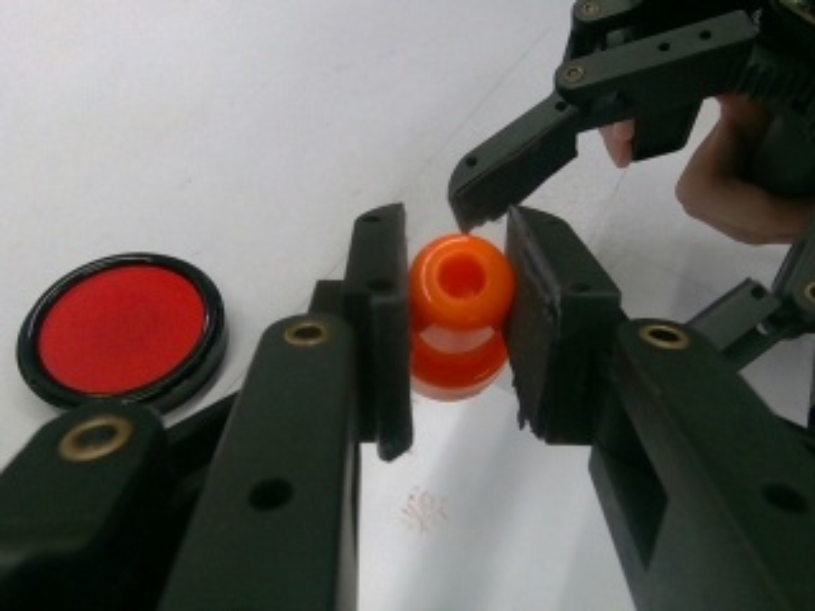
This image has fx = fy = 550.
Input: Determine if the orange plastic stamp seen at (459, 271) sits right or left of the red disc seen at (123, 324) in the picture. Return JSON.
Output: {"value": "right"}
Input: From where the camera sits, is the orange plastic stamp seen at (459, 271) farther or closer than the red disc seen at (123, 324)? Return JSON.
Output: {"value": "closer"}
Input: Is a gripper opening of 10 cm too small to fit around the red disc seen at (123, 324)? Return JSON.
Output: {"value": false}
